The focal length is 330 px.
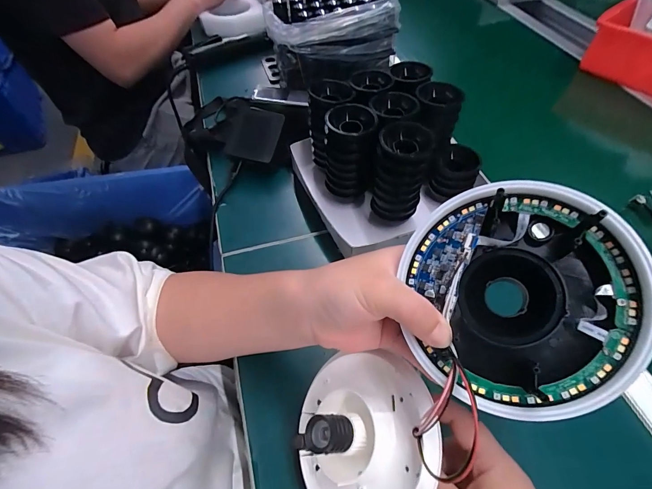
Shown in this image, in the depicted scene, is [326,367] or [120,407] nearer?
[120,407]

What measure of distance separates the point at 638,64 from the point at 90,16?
1.061 meters

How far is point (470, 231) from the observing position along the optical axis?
0.211m

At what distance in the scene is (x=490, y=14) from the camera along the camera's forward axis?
96.9cm

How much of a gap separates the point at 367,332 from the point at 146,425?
0.158 meters

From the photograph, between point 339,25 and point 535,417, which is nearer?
point 535,417

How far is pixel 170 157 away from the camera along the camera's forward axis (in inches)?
34.79

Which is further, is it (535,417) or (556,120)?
(556,120)

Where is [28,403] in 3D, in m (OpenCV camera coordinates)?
(-0.157, 0.085, 0.183)

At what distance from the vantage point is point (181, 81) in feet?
2.992

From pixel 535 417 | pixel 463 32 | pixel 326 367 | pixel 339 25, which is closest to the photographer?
pixel 535 417

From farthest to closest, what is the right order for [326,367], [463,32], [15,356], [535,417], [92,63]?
[463,32] → [92,63] → [326,367] → [15,356] → [535,417]

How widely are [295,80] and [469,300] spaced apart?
484 mm

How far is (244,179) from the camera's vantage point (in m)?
0.506

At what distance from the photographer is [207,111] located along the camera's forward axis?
23.52 inches

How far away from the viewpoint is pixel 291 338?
0.833ft

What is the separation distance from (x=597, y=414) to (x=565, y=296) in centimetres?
22.5

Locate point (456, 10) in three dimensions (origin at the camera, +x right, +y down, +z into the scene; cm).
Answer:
(39.7, -70.4, 101.2)

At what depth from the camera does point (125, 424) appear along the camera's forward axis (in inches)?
8.40

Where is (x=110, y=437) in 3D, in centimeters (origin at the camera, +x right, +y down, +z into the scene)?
(-12.9, 11.7, 20.4)

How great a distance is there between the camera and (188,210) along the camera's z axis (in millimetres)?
840

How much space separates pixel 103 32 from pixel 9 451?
0.766 metres

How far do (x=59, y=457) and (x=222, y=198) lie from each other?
1.110 ft
